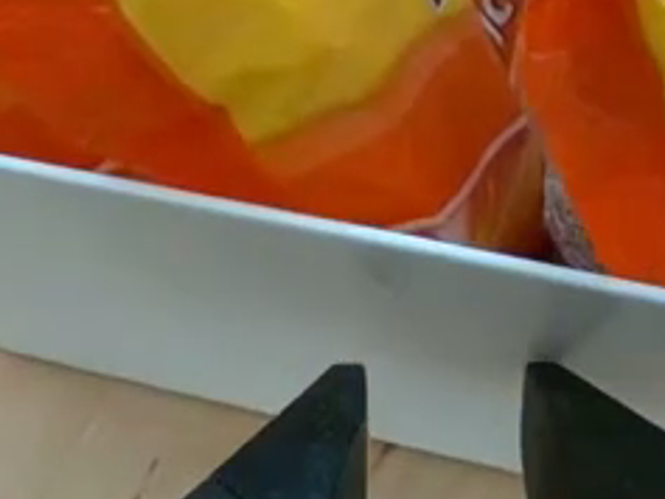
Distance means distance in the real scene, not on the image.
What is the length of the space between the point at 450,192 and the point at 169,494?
8.2cm

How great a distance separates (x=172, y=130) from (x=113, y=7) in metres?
0.02

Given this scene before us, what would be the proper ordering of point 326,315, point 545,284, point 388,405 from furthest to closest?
point 388,405 > point 326,315 > point 545,284

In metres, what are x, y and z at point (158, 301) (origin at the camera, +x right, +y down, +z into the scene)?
(-0.024, 0.007, 0.126)

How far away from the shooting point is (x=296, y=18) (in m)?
0.10

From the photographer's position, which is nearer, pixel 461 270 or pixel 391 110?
pixel 461 270

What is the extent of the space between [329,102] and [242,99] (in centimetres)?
1.1

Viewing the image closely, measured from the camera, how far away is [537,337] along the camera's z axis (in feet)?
0.34

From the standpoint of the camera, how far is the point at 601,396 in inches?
3.72

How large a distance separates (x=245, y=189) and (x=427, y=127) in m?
0.03

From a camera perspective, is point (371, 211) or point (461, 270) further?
point (371, 211)

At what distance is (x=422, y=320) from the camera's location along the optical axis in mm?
107

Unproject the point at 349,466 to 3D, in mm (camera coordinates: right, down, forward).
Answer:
(2, 20, 82)

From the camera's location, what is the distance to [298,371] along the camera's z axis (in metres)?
0.14

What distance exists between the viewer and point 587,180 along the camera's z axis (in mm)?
99

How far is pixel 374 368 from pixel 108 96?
53mm

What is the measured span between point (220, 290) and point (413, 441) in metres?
0.06

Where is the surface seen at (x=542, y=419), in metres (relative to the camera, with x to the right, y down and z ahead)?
(0.022, 0.018, 0.094)

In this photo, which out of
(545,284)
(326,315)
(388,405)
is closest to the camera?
(545,284)

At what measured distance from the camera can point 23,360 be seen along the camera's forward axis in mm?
180

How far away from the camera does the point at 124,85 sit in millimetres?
106

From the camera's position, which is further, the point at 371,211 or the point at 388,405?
the point at 388,405

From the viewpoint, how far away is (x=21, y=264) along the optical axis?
12.7cm
